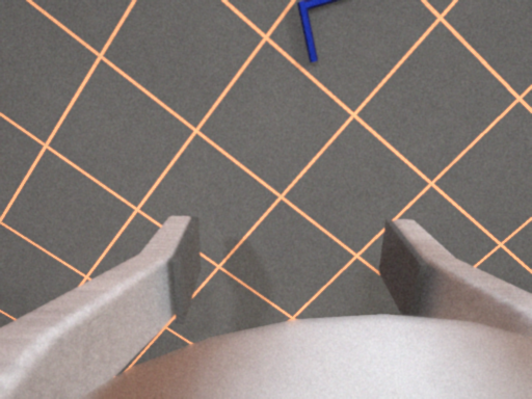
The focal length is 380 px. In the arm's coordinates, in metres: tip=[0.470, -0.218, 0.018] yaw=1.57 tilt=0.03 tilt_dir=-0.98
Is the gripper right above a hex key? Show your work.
Hex key: pixel (307, 24)
Where the gripper would land: (287, 203)
Error right in the image ≈ 0.005 m
Error up in the image ≈ 0.074 m
Image right, in the arm's axes = (cos(yaw), sin(yaw)) = (cos(1.57), sin(1.57)) = (0.001, 1.000)
Image up, in the arm's axes = (-sin(yaw), cos(yaw)) = (-1.000, 0.001)
Move = error right × image right + error up × image up = 0.005 × (0.001, 1.000) + 0.074 × (-1.000, 0.001) = (-0.074, 0.005) m
Goal = tip + move = (0.470, -0.218) + (-0.074, 0.005) = (0.396, -0.213) m
Length of the move = √((-0.074)² + 0.005²) = 0.074 m
Lined up (within 0.02 m)? 0.074 ≥ 0.02, so no
